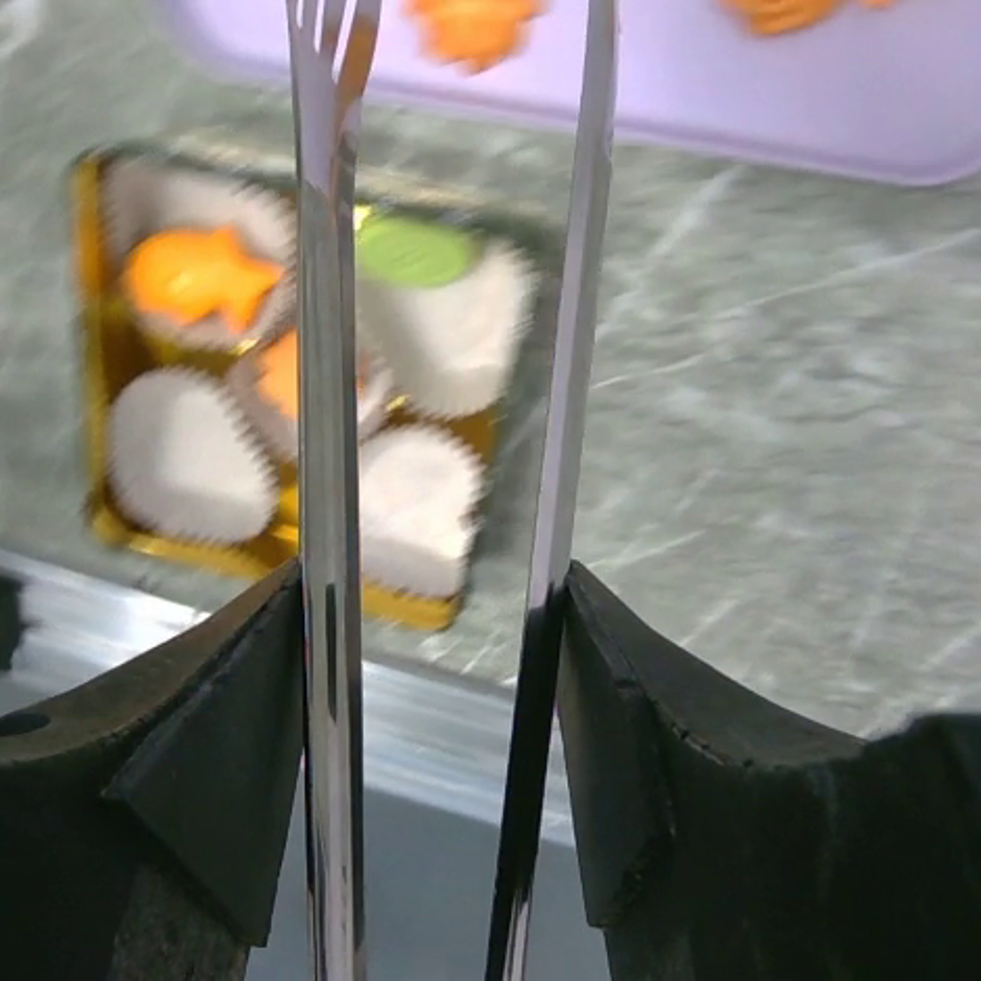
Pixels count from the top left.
the orange cookie seen at x=769, y=19 L-R distance from jaws: right by 103 millimeters
the green cookie seen at x=408, y=251 L-R distance from jaws: left by 16 millimeters
the tray seen at x=913, y=92 left/right from fingers: right by 155 millimeters
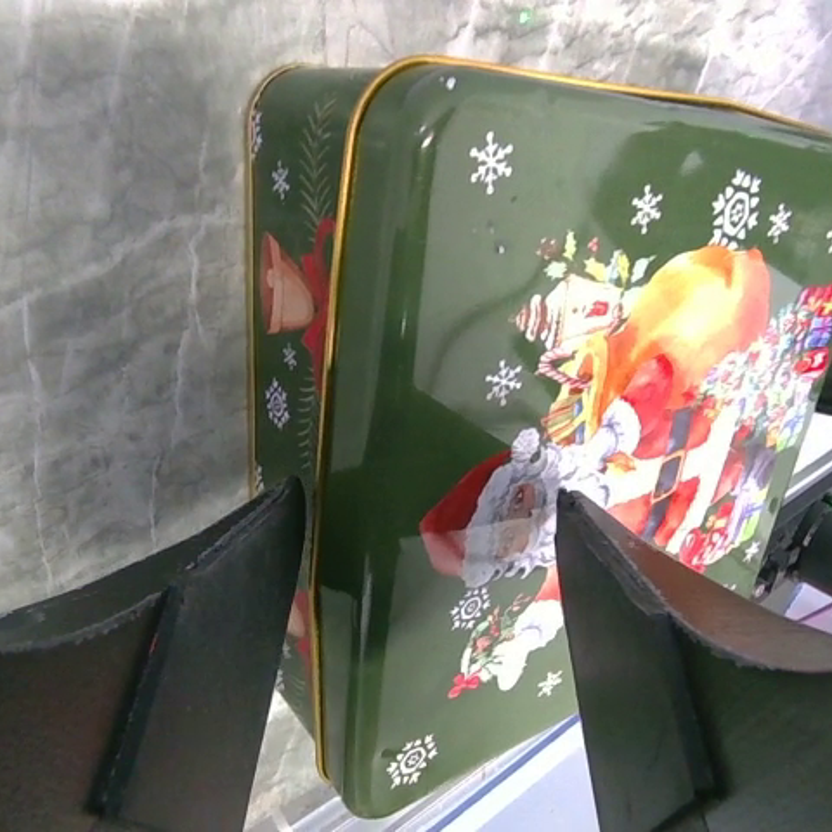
the green tin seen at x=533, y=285 L-R distance from jaws: right by 20 millimeters
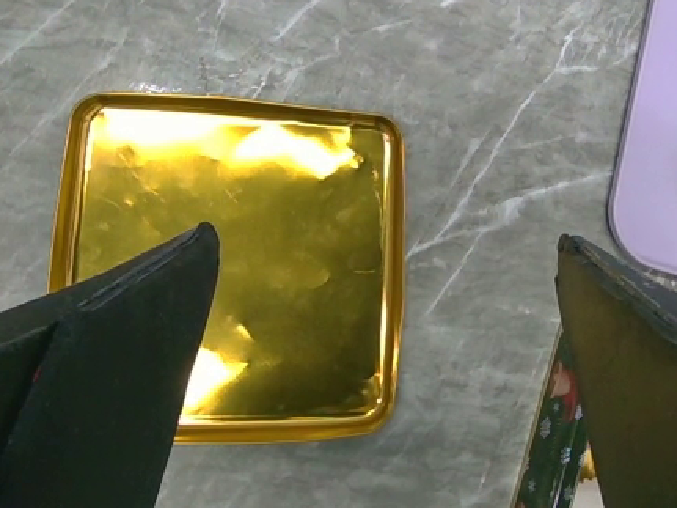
the gold tray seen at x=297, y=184 L-R distance from jaws: left by 58 millimeters
